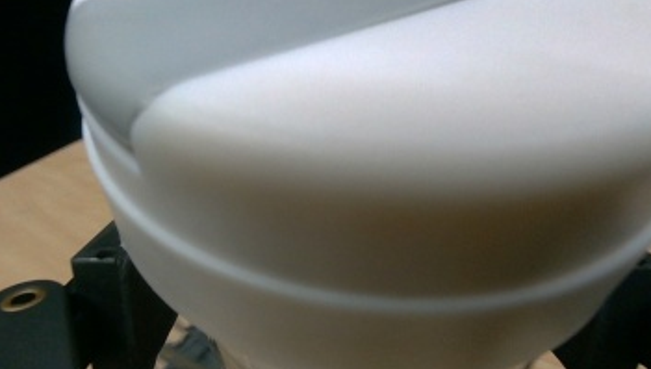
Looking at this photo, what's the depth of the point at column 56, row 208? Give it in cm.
39.5
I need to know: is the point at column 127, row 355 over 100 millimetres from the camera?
no
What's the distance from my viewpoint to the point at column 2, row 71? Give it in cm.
59.5
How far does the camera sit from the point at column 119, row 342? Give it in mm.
70
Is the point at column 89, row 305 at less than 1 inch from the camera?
no
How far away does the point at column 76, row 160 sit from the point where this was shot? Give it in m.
0.472
